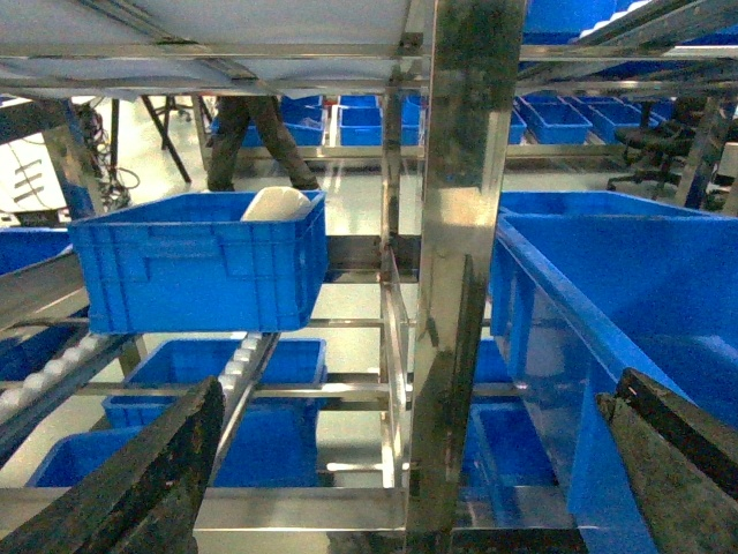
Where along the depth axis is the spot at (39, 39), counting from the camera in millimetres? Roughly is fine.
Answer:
~391 millimetres
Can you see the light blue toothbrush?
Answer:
no
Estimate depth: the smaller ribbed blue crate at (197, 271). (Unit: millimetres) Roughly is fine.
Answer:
~638 millimetres
